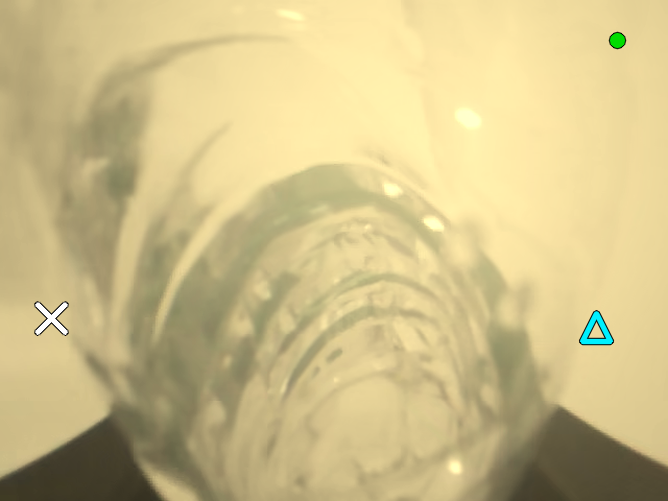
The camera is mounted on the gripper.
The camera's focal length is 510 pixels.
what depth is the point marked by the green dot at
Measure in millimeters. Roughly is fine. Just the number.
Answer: 413
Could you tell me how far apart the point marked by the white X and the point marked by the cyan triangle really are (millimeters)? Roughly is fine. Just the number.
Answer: 409
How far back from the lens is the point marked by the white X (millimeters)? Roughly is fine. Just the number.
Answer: 281
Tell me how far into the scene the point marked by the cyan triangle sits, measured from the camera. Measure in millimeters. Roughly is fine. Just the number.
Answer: 438
